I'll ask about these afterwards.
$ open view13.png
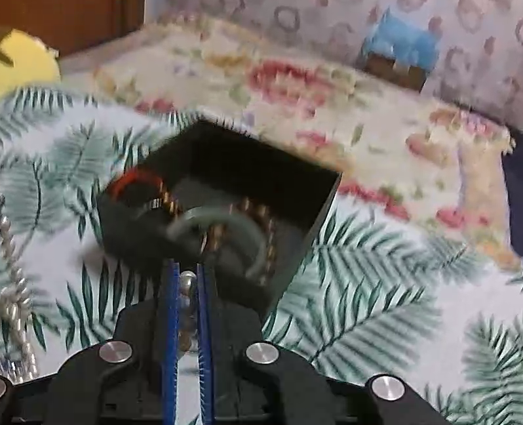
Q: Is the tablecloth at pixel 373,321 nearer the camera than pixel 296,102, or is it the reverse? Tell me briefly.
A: The tablecloth at pixel 373,321, by the look of it.
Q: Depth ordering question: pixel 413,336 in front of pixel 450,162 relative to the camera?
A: yep
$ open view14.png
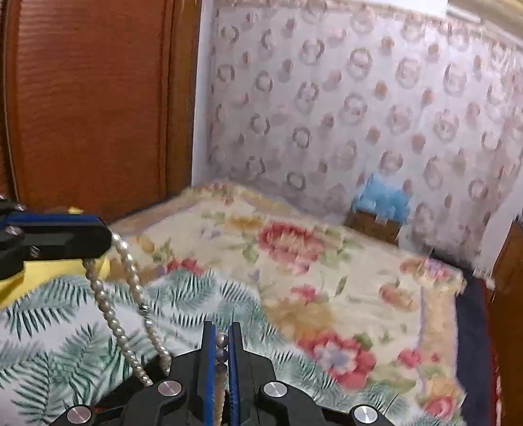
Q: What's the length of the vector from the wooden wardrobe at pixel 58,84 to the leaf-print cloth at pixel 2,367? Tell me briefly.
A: 85.8 cm
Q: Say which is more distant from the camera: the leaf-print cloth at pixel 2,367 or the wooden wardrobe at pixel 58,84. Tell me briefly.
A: The wooden wardrobe is further away.
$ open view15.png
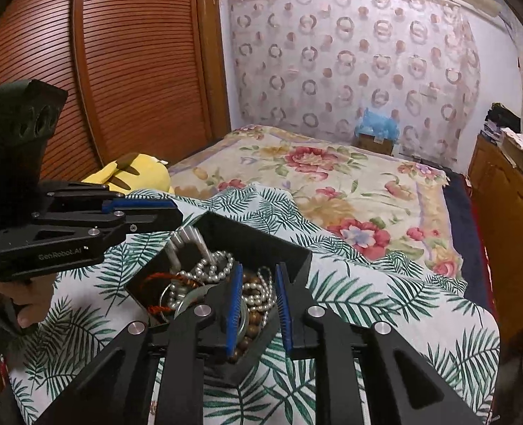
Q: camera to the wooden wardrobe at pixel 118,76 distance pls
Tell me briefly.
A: Close to 64.6 cm.
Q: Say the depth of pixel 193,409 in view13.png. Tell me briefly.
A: Roughly 21.0 cm from the viewpoint.
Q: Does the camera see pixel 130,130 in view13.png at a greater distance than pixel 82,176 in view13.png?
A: yep
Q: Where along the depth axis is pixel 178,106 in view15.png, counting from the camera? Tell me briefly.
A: Looks like 102.0 cm.
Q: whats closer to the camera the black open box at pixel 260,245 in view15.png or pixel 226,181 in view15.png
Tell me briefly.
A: The black open box at pixel 260,245 in view15.png, I think.
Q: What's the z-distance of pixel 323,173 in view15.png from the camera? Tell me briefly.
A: It's about 95.6 cm away.
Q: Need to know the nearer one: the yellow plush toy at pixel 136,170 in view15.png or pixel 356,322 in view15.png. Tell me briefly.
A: Pixel 356,322 in view15.png is the nearer one.
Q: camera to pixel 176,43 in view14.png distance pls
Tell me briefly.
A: It's about 112.0 cm away.
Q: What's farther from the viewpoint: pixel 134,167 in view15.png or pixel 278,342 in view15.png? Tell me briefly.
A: Pixel 134,167 in view15.png is further.
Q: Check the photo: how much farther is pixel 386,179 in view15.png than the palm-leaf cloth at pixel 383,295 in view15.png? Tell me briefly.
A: Pixel 386,179 in view15.png is 71.3 cm farther back.
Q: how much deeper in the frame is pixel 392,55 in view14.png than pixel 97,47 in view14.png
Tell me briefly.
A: Approximately 75.9 cm.
